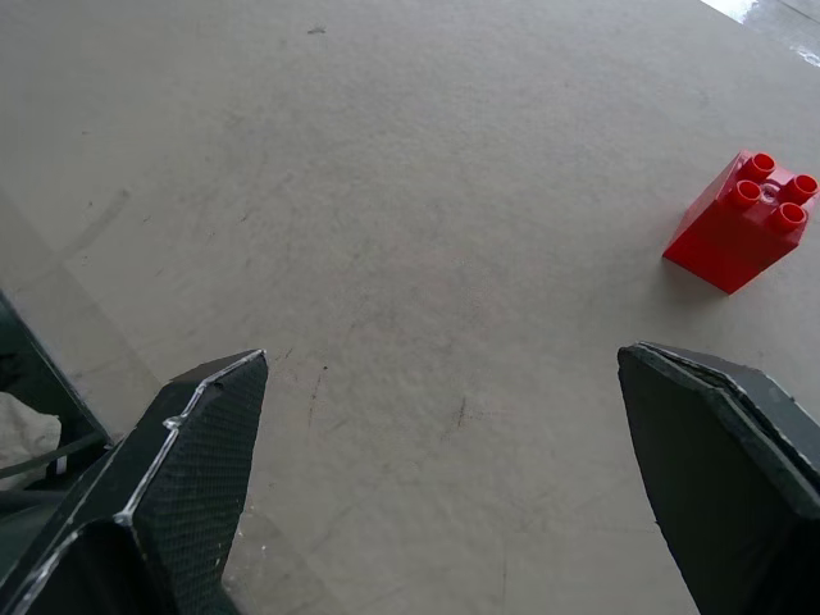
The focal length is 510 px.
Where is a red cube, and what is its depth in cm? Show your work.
Pixel: (746, 218)
Edge pixels: (711, 283), (777, 167)
Span in the image = sqrt((777 - 711)**2 + (283 - 167)**2) = 133 px
True span ~ 4.6 cm
Distance = focal length * true span / span in the image = 510 * 4.6 / 133 = 17.6 cm
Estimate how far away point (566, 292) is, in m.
0.193
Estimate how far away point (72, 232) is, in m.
0.197
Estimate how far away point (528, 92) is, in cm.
23.9
